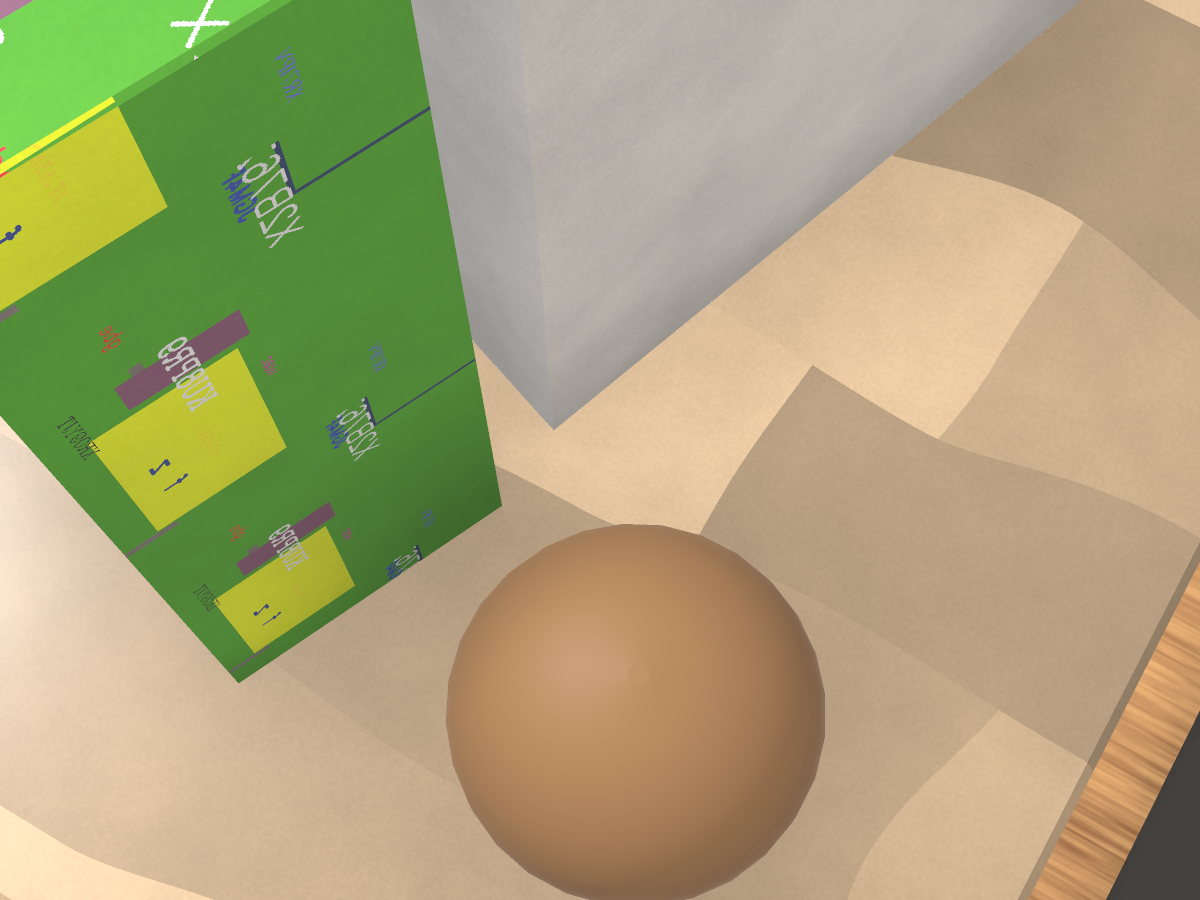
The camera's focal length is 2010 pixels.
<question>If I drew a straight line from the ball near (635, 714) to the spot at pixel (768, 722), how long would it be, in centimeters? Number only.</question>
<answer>2.3</answer>
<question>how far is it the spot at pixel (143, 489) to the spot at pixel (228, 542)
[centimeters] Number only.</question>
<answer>4.0</answer>
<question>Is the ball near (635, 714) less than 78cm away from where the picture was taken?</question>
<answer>yes</answer>
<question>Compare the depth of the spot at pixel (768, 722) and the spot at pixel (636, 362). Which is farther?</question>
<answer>spot at pixel (636, 362)</answer>
